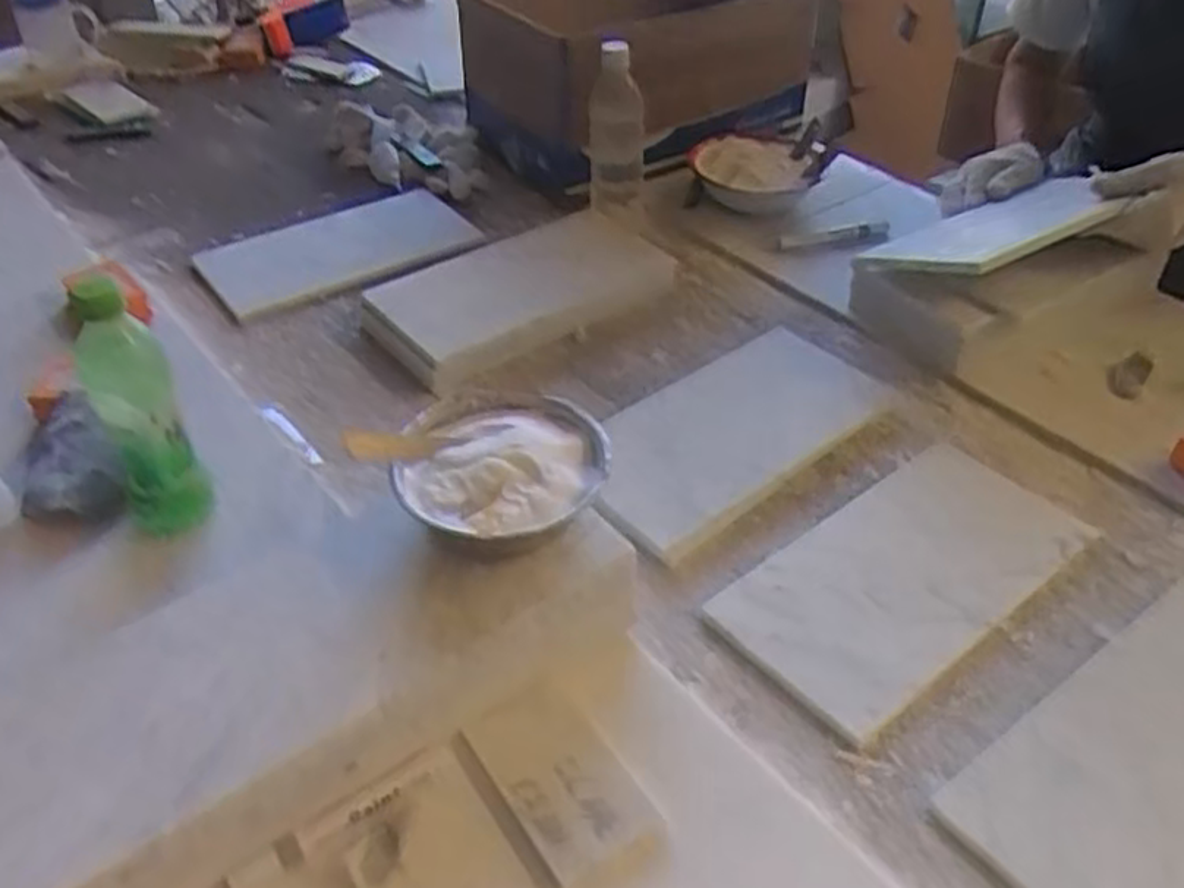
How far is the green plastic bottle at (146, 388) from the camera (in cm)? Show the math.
Edges: (80, 276), (187, 530)
True size ≈ 21.0 cm
Size in pixels = √((187 - 80)² + (530 - 276)²) = 276 px
Focal length ≈ 1000 px
Distance from the camera = focal length × true size / size in pixels = 1000 × 21.0 / 276 = 76.1 cm
